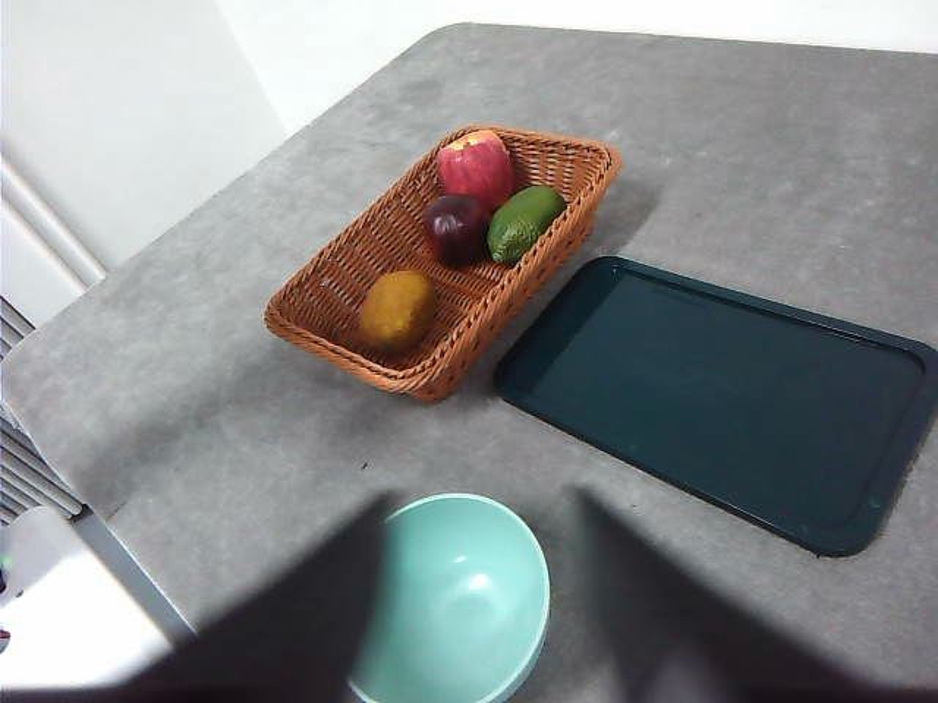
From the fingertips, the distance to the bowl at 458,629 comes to 29.1 cm.
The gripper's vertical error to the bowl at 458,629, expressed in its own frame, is 21.6 cm down.
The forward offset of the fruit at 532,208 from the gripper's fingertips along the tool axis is 44.1 cm.
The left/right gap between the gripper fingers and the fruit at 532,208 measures 4.3 cm to the right.
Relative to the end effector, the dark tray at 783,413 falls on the right.
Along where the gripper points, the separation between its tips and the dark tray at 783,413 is 27.3 cm.
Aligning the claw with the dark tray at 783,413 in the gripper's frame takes 19.1 cm to the right and 11.8 cm down.
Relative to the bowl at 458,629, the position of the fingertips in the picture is higher.
